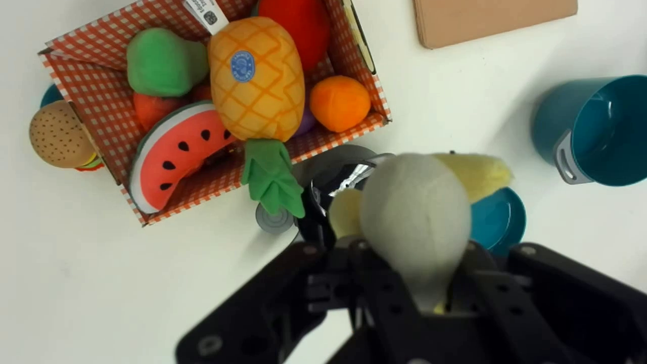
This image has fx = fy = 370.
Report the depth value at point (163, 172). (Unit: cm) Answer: 33.5 cm
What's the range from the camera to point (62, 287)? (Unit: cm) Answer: 47.7 cm
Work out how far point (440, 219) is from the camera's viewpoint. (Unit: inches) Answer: 4.9 in
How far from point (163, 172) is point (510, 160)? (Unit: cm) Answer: 40.3 cm
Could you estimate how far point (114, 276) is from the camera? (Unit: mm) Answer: 477 mm
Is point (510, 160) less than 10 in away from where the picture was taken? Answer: No
